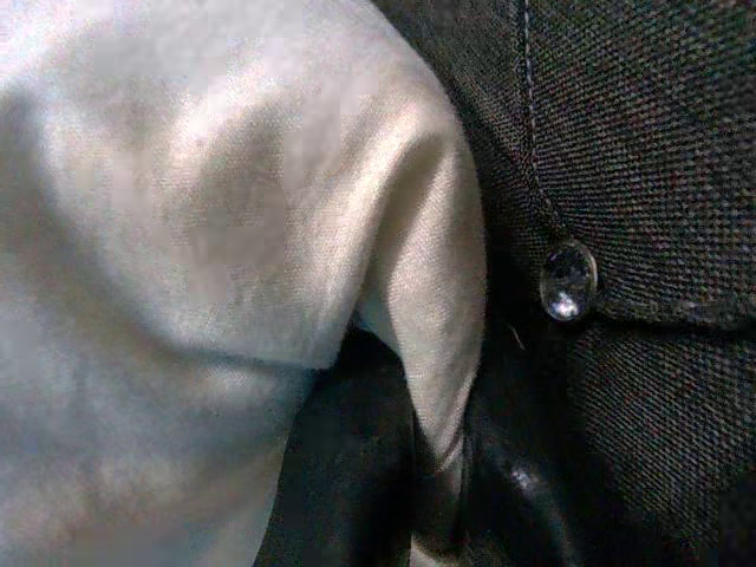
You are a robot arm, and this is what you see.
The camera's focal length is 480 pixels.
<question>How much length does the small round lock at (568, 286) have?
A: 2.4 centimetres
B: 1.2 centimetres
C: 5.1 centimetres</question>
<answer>B</answer>
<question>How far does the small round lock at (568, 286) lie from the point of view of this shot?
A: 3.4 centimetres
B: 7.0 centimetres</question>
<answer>B</answer>
